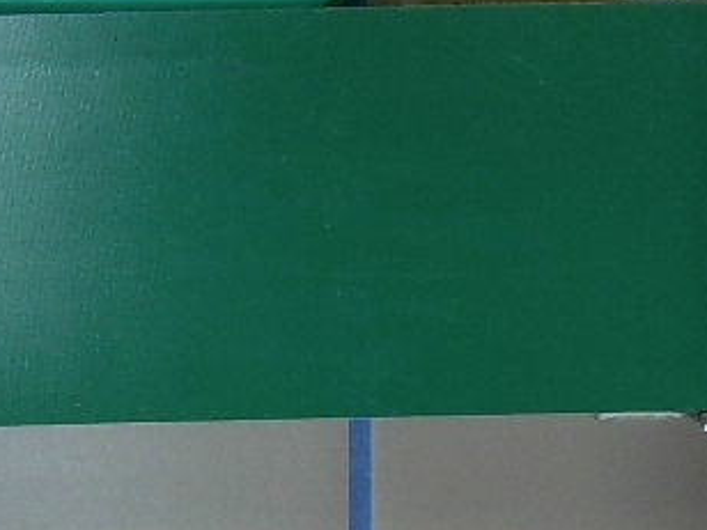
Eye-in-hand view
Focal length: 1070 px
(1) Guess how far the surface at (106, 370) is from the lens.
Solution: about 39.9 cm
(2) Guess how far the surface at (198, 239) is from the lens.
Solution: about 39.7 cm
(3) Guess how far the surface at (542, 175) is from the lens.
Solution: about 39.5 cm
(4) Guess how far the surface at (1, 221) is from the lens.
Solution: about 39.7 cm
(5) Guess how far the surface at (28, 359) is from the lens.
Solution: about 39.9 cm
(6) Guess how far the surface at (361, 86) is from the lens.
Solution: about 39.3 cm
